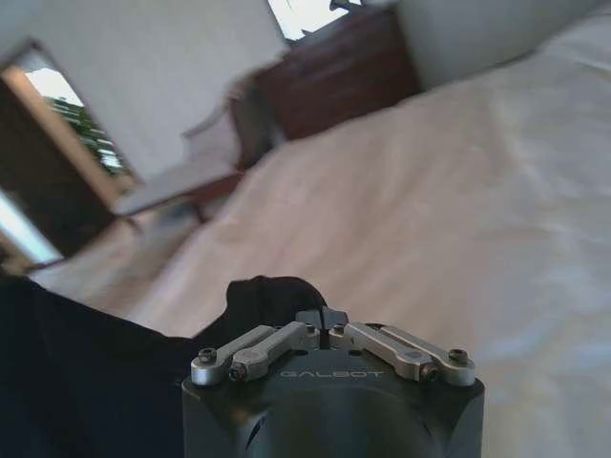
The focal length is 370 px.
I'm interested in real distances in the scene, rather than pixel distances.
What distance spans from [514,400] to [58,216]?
4.922 meters

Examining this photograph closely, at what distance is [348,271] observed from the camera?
67.0cm

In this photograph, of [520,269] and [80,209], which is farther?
[80,209]

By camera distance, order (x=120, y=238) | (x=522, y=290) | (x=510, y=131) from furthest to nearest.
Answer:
(x=120, y=238)
(x=510, y=131)
(x=522, y=290)

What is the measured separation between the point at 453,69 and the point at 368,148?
229.9 cm

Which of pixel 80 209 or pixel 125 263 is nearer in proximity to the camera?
pixel 125 263

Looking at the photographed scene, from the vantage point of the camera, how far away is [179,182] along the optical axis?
3389mm

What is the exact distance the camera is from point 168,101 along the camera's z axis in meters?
3.686

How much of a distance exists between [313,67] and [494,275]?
100.43 inches

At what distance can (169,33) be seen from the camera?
10.799ft

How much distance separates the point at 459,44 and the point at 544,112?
7.951 ft

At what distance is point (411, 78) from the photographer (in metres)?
2.608

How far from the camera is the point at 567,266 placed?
47.7 cm

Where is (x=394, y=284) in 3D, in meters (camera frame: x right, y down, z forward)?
(0.148, 0.085, 0.591)

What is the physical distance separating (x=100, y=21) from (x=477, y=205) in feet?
12.927

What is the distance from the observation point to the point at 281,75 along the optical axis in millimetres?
2823

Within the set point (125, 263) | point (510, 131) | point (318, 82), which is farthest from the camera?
point (125, 263)

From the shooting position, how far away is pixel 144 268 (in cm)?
300.9

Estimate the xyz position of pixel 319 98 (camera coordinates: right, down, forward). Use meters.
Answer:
(0.139, -1.014, 2.850)

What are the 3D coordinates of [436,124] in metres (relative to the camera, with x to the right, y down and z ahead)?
(0.376, -0.297, 1.033)

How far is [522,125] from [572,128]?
112mm

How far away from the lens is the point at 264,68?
283.1 cm

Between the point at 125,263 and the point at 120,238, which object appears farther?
the point at 120,238
